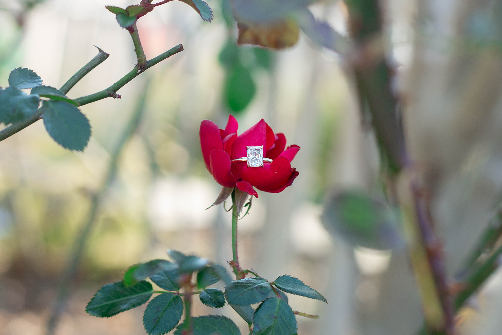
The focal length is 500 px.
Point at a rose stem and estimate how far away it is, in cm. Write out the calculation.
Pixel: (235, 233)
Endpoints: (234, 189), (236, 275)
Size in the image = √((236 - 234)² + (275 - 189)²) = 86 px
True size ≈ 4.0 cm
Distance from the camera = focal length · true size / size in the image = 500 · 4.0 / 86 = 23.3 cm
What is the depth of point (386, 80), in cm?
28.8
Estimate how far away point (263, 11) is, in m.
0.224
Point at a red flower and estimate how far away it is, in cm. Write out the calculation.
Pixel: (236, 148)
Endpoints: (200, 140), (297, 174)
Size in the image = √((297 - 200)² + (174 - 140)²) = 103 px
True size ≈ 4.9 cm
Distance from the camera = focal length · true size / size in the image = 500 · 4.9 / 103 = 23.8 cm
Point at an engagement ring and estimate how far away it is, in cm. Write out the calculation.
Pixel: (253, 157)
Endpoints: (232, 160), (272, 160)
Size in the image = 272 - 232 = 40 px
True size ≈ 1.9 cm
Distance from the camera = focal length · true size / size in the image = 500 · 1.9 / 40 = 23.8 cm
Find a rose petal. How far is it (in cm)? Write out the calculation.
Pixel: (268, 174)
Endpoints: (242, 179), (291, 169)
Size in the image = √((291 - 242)² + (179 - 169)²) = 50 px
True size ≈ 2.3 cm
Distance from the camera = focal length · true size / size in the image = 500 · 2.3 / 50 = 23.0 cm
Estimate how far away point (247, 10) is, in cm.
22.5
